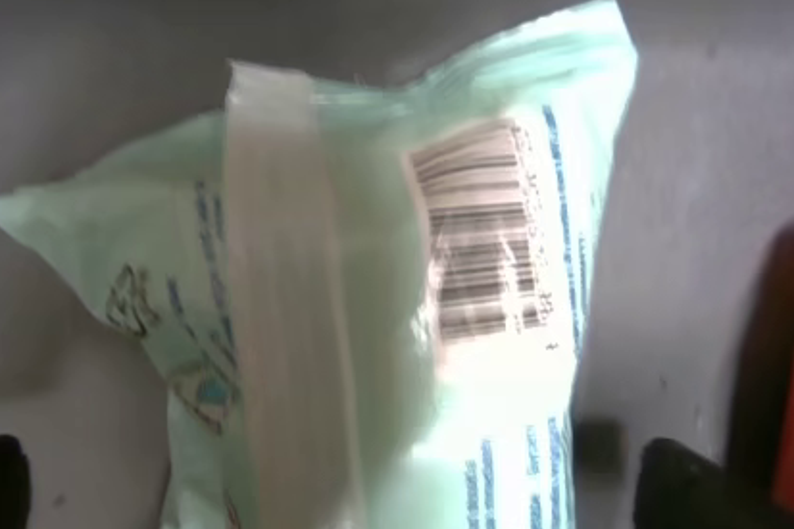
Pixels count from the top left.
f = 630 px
**alignment move for the teal packet?**
0.002m to the right, 0.045m up.

**The barcode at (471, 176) sits on which side of the fingers, left or right?**
Right.

**From the camera's perspective on the wrist, up or down to point at the barcode?**
Up.

